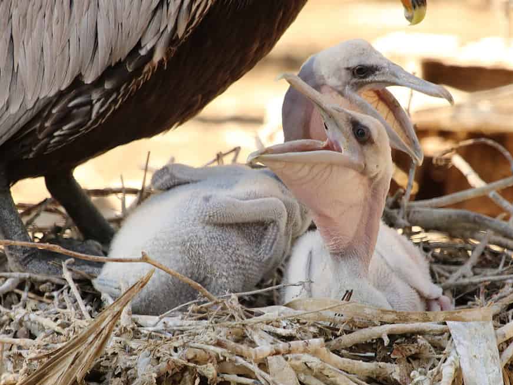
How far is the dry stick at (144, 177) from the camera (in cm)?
625.7
